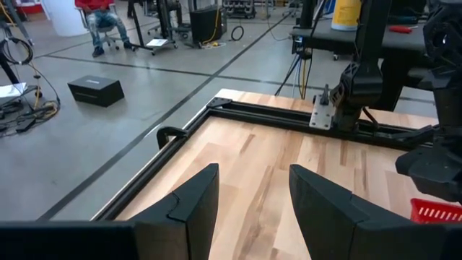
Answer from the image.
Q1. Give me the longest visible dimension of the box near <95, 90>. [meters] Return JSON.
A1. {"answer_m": 0.63}

